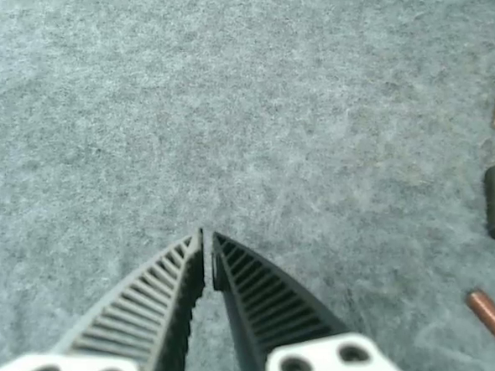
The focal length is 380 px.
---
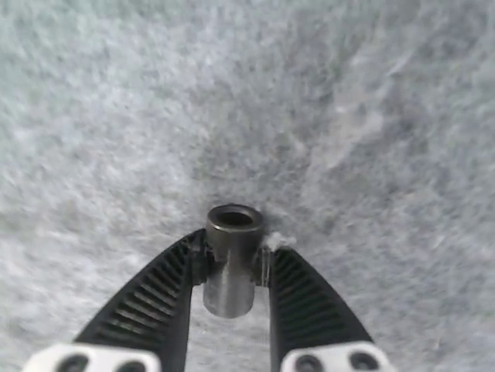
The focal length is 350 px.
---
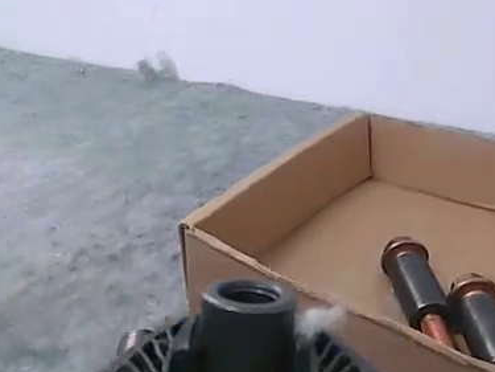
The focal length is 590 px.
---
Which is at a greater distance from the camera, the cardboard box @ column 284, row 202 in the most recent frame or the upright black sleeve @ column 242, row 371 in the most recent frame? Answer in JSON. {"value": "cardboard box"}
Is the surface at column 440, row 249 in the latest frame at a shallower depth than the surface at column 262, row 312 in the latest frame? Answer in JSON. {"value": false}
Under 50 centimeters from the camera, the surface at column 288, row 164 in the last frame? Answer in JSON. {"value": true}
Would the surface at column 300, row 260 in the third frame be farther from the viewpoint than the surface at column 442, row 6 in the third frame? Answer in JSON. {"value": false}
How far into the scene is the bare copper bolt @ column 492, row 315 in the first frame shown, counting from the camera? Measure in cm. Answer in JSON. {"value_cm": 15.9}
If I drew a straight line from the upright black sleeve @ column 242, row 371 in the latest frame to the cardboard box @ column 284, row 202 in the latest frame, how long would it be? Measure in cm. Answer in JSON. {"value_cm": 17.1}
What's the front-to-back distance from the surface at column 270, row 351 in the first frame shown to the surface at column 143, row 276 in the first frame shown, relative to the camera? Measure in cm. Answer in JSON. {"value_cm": 2.4}
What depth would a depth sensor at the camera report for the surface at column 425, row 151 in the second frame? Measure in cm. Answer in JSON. {"value_cm": 10.9}
